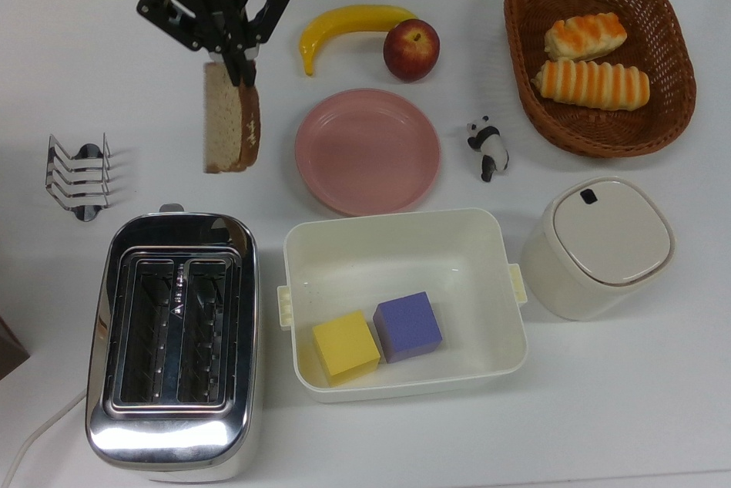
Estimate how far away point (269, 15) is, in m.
0.545
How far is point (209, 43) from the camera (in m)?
0.569
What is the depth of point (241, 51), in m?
0.576
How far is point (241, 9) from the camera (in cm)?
55.7
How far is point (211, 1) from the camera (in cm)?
54.0
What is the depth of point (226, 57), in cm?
58.0
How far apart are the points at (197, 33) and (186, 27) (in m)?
0.018
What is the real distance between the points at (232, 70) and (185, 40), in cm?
4.7
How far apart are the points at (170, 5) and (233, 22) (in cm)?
5.4
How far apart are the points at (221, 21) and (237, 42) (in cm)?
2.6
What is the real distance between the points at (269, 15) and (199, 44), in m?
0.067
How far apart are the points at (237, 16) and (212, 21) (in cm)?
2.3
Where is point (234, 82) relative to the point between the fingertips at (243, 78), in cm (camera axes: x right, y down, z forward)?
-0.7, 0.5, -1.0
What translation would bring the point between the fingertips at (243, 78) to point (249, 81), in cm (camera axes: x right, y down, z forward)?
0.7, 0.5, -1.1
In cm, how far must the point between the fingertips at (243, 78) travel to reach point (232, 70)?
2.1
